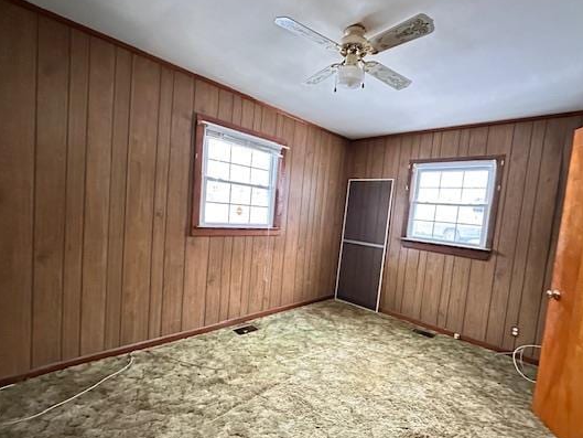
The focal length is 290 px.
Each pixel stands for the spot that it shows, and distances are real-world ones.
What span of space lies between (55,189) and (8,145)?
0.35m

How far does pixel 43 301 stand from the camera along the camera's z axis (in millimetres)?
2198

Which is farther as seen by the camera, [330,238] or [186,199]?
[330,238]

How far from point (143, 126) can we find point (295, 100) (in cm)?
152

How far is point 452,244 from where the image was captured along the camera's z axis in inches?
134

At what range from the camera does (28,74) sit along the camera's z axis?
2102 millimetres

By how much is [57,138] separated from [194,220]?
1157 millimetres

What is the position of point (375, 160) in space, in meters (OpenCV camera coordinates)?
(1.24, -0.84, 4.25)

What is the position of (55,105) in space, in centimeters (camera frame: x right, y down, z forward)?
(-163, -78, 220)

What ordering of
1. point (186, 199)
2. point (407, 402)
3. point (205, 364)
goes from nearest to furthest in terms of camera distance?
point (407, 402) → point (205, 364) → point (186, 199)

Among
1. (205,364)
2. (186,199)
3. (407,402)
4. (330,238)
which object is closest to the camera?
(407,402)

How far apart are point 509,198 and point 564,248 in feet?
4.36

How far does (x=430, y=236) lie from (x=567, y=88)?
1.92 meters

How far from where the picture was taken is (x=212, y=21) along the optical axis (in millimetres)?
2002

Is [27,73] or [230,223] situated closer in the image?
[27,73]

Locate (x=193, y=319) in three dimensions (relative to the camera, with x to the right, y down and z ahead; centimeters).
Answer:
(-98, 103, 301)

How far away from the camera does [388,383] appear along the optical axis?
2.29m

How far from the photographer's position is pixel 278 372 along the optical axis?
2.39m

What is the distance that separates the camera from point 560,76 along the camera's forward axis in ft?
6.95

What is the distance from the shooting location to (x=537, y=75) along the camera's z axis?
214 centimetres

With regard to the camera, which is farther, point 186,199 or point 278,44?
point 186,199

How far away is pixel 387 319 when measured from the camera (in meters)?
3.76

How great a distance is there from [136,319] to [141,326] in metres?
0.08
